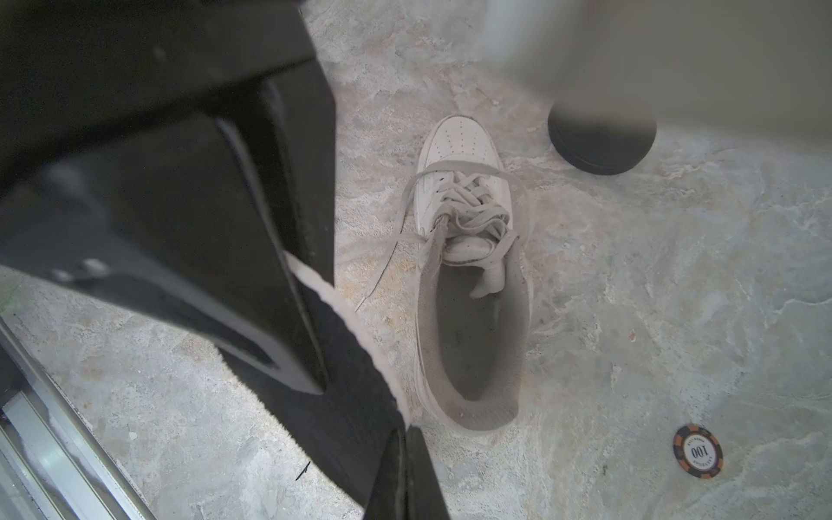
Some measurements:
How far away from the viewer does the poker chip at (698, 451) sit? Approx. 10.4 in.
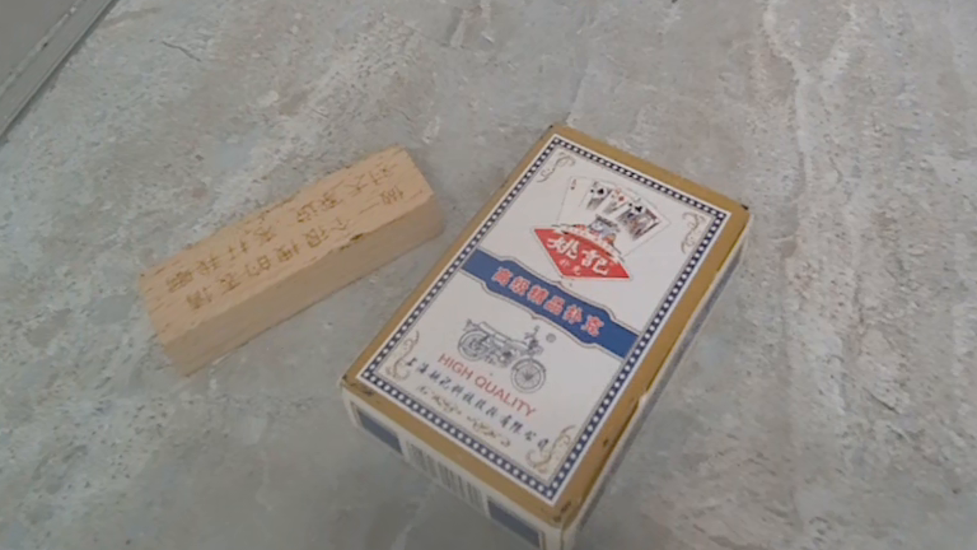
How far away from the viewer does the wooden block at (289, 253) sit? Approx. 8.6 in.
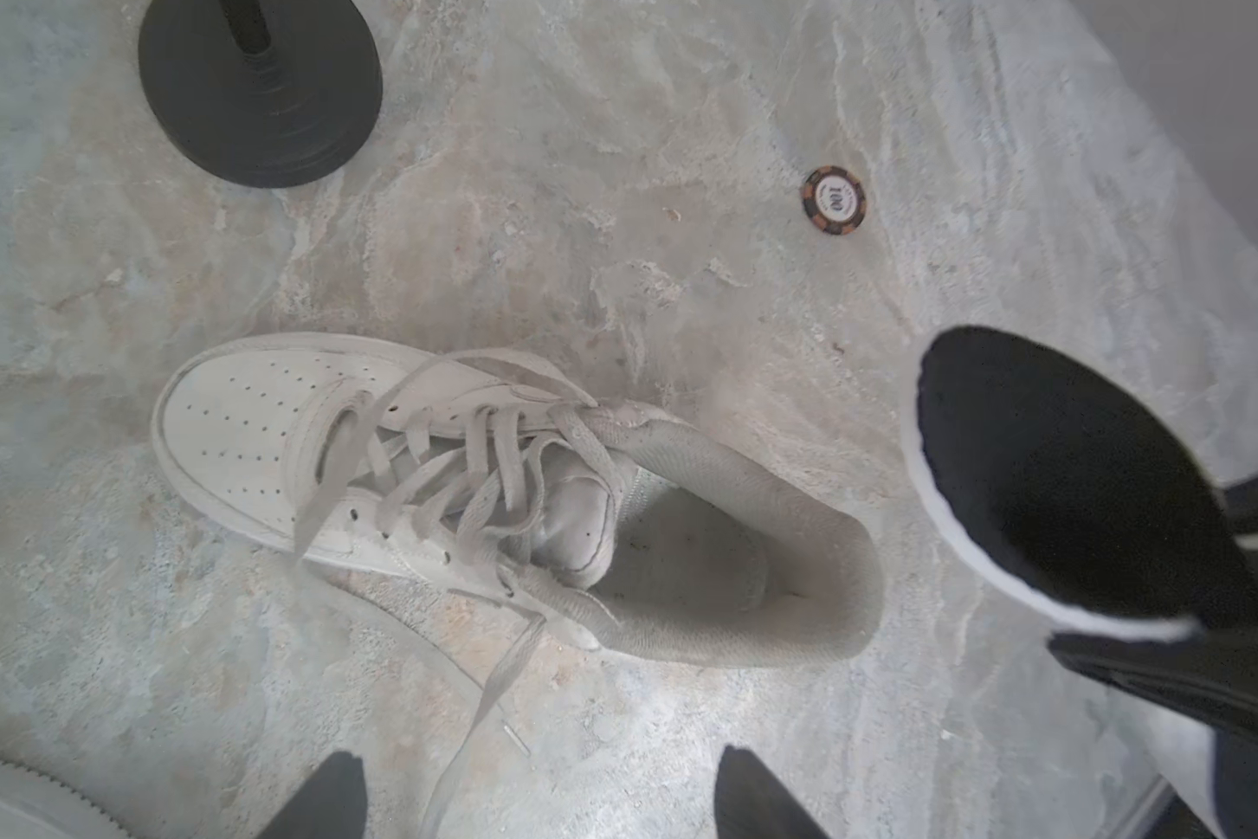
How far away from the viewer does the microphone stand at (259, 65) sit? Approx. 11.0 in.
